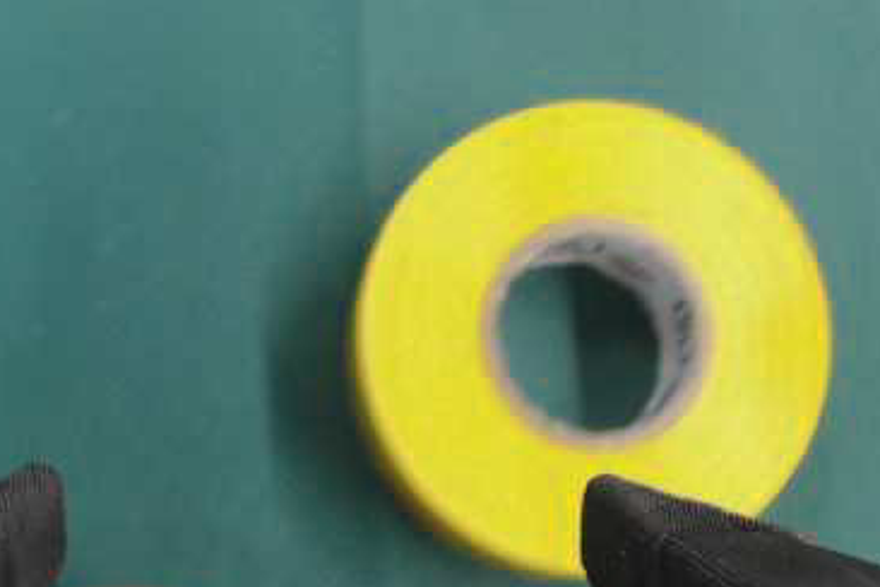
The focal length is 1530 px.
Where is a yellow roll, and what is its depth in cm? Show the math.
Pixel: (619, 188)
Opposite edges: (361, 411), (811, 250)
Size in pixels = sqrt((811 - 361)**2 + (411 - 250)**2) = 478 px
Actual size ~ 7.7 cm
Distance from the camera = focal length * actual size / size in pixels = 1530 * 7.7 / 478 = 24.6 cm
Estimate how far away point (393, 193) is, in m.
0.256
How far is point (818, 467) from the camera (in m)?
0.256
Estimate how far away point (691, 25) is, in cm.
26.6
